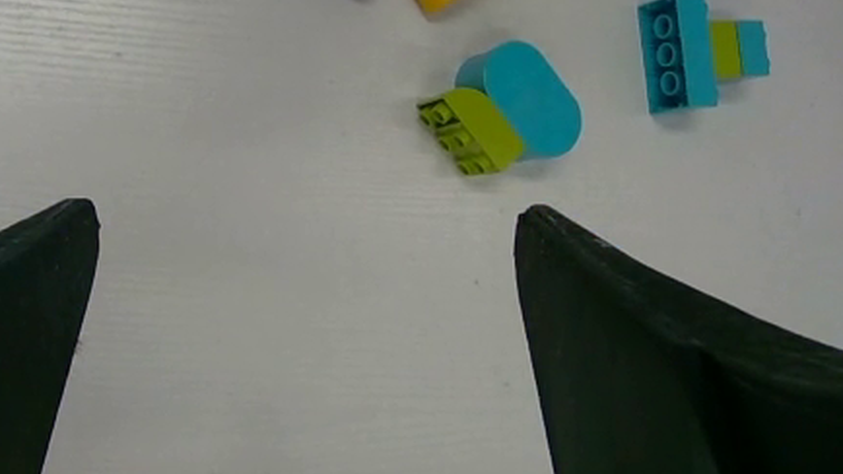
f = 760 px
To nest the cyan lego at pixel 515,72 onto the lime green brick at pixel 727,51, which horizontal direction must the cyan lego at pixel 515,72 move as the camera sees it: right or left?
right
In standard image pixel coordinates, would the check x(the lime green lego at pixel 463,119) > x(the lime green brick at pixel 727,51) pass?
no
